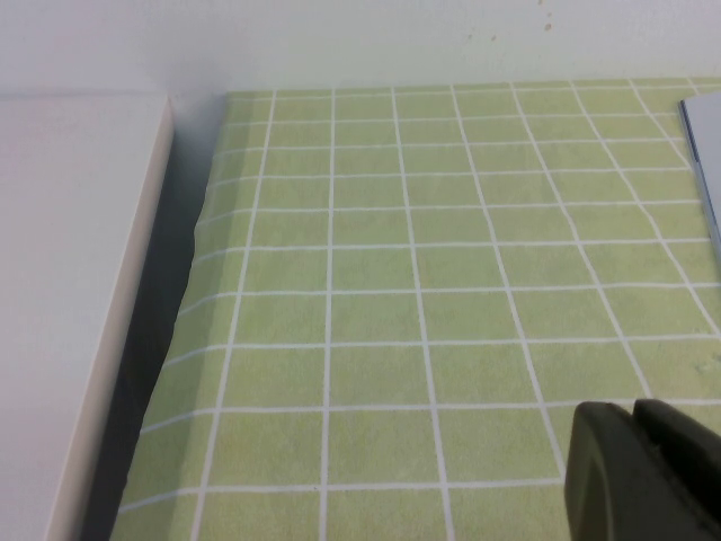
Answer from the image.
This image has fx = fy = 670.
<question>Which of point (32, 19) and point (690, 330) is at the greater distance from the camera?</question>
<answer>point (32, 19)</answer>
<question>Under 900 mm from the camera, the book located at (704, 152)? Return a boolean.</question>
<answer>true</answer>
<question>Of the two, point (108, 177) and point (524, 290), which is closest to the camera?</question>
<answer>point (524, 290)</answer>
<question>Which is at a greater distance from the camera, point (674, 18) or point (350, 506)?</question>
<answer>point (674, 18)</answer>
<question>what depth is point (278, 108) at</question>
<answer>545 mm</answer>
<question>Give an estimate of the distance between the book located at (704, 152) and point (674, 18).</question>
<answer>134 mm</answer>
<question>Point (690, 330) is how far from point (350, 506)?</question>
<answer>195 mm</answer>
